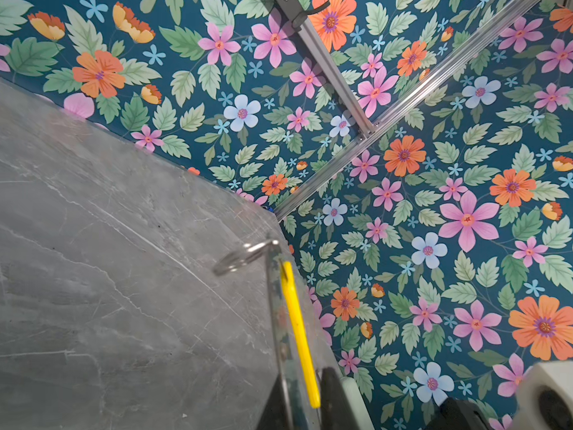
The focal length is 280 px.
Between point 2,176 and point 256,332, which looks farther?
point 256,332

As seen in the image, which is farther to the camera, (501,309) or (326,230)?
(326,230)

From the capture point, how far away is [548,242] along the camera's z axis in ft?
1.815

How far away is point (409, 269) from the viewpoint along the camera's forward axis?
0.713m

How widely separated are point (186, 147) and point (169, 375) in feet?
1.558

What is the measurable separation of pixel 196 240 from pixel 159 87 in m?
0.287

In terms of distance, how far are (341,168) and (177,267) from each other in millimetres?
594

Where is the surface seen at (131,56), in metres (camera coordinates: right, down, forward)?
(-0.266, -0.256, 0.523)

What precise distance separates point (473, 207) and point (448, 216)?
0.192 ft

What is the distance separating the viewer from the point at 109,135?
558 millimetres

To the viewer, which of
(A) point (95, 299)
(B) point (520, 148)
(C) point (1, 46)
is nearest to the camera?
(A) point (95, 299)

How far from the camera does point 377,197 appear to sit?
817 millimetres

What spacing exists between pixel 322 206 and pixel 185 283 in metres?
0.542

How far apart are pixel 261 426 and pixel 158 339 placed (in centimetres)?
38.1

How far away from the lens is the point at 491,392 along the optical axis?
0.548m

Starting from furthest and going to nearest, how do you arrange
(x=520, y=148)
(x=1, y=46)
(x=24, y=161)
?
(x=520, y=148), (x=1, y=46), (x=24, y=161)

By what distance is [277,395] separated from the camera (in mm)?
72

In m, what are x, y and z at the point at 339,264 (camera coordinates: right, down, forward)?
(0.160, 0.141, 0.834)

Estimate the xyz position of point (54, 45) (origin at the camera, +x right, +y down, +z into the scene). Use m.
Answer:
(-0.355, -0.245, 0.474)

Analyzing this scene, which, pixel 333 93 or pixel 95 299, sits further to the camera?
pixel 333 93

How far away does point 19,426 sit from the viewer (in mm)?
251

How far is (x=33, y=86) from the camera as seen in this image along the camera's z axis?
0.500 metres

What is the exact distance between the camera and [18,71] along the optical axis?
0.480 metres
